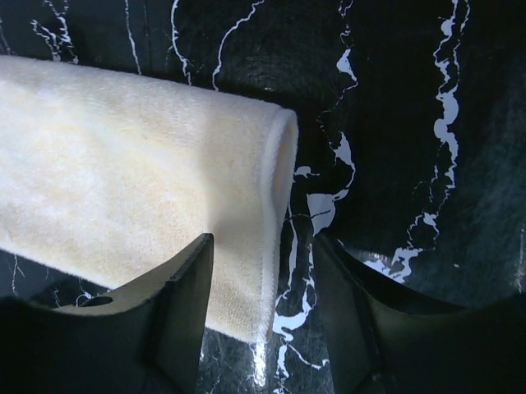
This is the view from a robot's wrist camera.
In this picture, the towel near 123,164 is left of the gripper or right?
Left
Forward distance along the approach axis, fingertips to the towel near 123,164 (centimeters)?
2.9 cm
